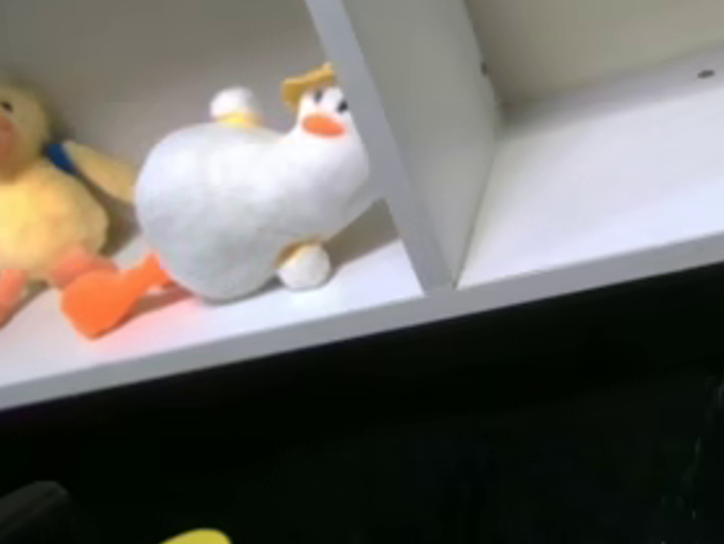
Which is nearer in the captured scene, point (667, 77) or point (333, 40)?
point (333, 40)

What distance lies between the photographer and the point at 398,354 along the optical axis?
1.538 ft

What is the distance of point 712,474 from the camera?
12.21 inches

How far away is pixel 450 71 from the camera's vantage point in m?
0.388

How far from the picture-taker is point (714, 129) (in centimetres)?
35.4

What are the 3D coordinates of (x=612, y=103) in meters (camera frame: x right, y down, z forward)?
(0.130, -0.087, 0.427)

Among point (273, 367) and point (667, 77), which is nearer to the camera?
point (667, 77)

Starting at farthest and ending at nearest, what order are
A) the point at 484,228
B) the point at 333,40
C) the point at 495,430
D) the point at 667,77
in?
the point at 667,77 → the point at 495,430 → the point at 484,228 → the point at 333,40

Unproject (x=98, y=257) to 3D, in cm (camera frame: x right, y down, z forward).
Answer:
(-13.6, -0.8, 47.7)

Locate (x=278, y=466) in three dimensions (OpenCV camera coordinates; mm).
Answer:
(-38, 94, 426)

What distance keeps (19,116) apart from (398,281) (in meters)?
0.248

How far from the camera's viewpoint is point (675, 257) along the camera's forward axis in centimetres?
29.1

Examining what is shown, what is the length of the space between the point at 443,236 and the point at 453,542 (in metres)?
0.120

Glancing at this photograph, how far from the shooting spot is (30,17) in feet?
1.602

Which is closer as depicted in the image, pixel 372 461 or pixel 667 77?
pixel 372 461

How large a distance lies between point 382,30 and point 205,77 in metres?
0.198

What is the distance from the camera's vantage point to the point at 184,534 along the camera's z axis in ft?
1.297

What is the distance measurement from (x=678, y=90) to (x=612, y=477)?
198mm

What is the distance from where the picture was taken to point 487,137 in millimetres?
424

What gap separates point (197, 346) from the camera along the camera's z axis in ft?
1.206

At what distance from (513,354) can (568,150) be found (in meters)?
0.107

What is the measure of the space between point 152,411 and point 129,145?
0.154m

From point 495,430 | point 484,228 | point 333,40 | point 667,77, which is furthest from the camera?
point 667,77
